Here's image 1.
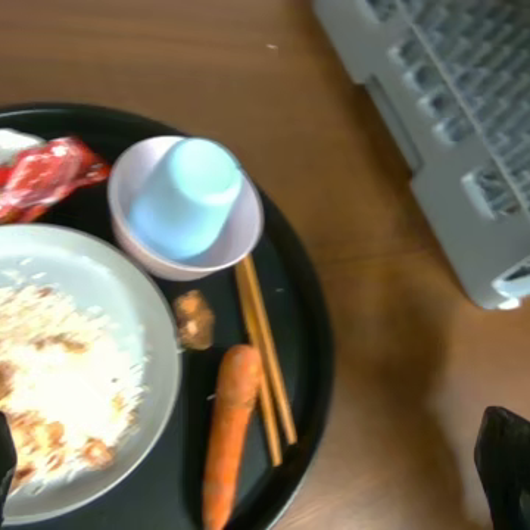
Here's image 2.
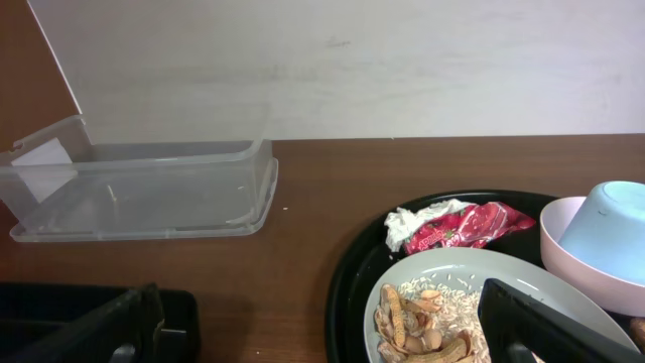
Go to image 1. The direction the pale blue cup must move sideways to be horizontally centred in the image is right.
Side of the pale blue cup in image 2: right.
